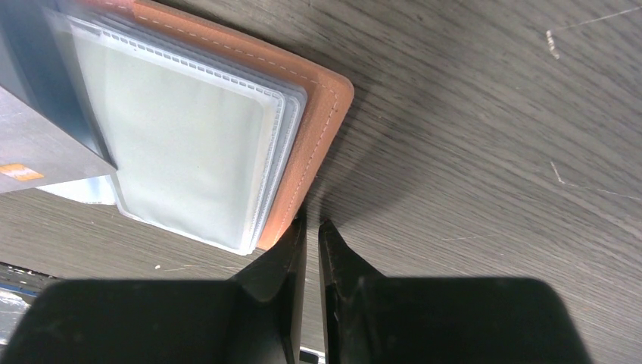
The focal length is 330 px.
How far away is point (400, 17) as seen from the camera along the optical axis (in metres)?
0.075

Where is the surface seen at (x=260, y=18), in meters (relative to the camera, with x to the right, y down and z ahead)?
(-0.014, -0.041, 0.080)

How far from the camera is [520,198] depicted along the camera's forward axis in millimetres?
116

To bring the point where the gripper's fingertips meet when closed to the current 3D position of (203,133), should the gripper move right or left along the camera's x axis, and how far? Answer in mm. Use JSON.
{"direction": "left", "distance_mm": 31}

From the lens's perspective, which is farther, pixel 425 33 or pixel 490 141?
pixel 490 141

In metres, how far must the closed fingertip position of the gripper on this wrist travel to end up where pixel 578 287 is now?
0.136

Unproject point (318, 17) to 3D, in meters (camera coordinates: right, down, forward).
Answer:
(0.000, -0.040, 0.078)

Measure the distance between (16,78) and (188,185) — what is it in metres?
0.055

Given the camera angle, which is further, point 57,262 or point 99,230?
point 57,262

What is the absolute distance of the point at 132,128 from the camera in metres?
0.100

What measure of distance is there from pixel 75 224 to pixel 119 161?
108 millimetres

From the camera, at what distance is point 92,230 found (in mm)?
189

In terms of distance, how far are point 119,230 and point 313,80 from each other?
15.9cm

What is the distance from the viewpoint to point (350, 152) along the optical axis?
11.1 centimetres

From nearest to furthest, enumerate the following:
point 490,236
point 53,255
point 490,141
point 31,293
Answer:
1. point 490,141
2. point 490,236
3. point 53,255
4. point 31,293

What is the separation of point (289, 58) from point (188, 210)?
76mm

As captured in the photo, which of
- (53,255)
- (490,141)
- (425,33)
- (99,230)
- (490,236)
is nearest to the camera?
(425,33)

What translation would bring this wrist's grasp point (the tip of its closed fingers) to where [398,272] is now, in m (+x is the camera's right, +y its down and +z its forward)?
(0.046, 0.028, 0.025)

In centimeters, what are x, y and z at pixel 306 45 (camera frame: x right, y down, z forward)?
(-0.3, -3.6, 8.4)

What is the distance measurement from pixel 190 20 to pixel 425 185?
90 millimetres

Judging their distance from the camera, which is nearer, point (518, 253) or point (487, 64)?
point (487, 64)

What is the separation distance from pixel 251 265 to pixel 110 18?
7.2 centimetres

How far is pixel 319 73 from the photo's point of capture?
84 millimetres

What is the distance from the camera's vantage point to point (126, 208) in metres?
0.136

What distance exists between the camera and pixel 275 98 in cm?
8.4

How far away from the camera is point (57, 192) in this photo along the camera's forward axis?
0.495 feet

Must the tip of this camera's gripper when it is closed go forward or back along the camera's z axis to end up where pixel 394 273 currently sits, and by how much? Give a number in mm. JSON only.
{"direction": "forward", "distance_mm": 27}
